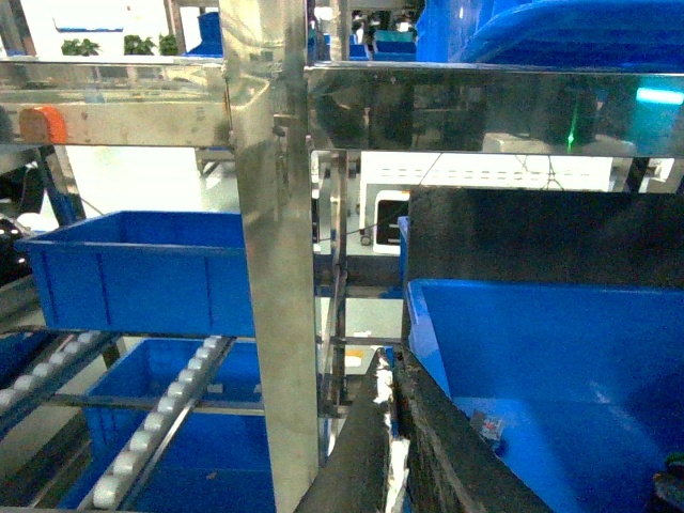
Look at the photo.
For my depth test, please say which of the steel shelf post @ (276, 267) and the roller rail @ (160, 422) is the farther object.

the roller rail

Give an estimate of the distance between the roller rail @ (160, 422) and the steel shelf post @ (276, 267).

44.2 cm

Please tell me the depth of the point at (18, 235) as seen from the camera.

111.3 cm

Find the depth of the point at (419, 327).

43.1 cm

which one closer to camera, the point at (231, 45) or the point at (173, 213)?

the point at (231, 45)

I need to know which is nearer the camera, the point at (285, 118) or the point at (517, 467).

the point at (285, 118)

